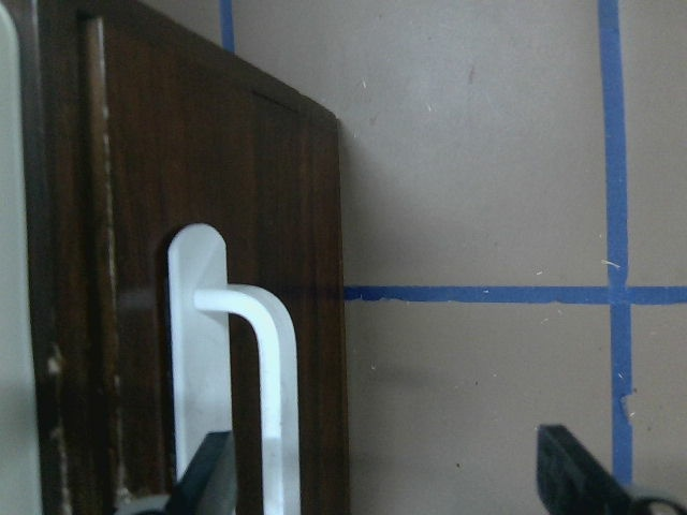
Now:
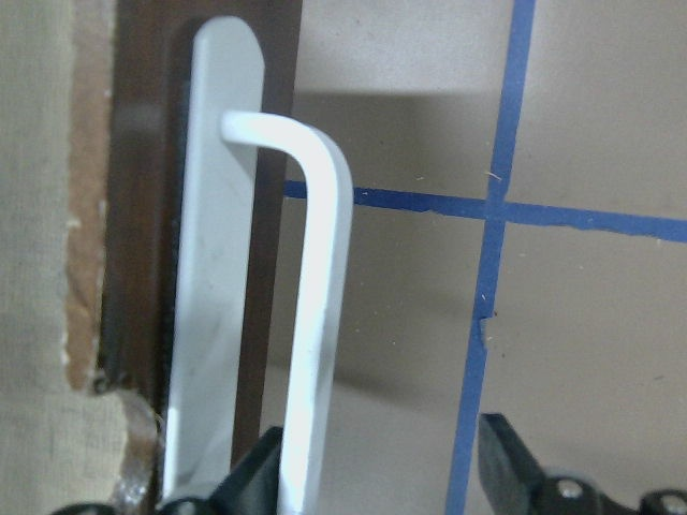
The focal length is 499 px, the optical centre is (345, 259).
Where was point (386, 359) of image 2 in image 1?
[531, 445]
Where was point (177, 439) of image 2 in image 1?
out of view
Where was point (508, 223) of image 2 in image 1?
[633, 306]
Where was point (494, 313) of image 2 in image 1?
[633, 390]
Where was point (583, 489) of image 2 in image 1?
on the gripper
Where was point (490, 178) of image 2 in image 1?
[608, 266]
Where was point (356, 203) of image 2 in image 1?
[478, 302]
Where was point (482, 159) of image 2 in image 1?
[598, 250]
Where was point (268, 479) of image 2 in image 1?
on the gripper
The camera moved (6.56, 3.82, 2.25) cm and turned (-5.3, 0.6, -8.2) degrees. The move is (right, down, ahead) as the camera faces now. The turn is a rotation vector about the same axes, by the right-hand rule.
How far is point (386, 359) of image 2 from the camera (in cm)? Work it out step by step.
Same point in image 1: (531, 445)
Lens distortion: small
Corrected for the turn = (531, 445) rotated by (5.3, -0.6, 8.2) degrees = (495, 417)
Disparity in x = 495 - 386 = 109 px
Pixels from centre = 495 - 345 = 150 px
Depth = (focal length * move right - pixels from centre * move ahead) / disparity = (499 * 6.56 - 150 * 2.25) / 109 = (3273.44 - 337.5) / 109 = 2935.94 / 109 = 26.9 cm
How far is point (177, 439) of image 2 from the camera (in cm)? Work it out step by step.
Same point in image 1: out of view, so can't triangulate
Estimated depth ~ 13.7 cm
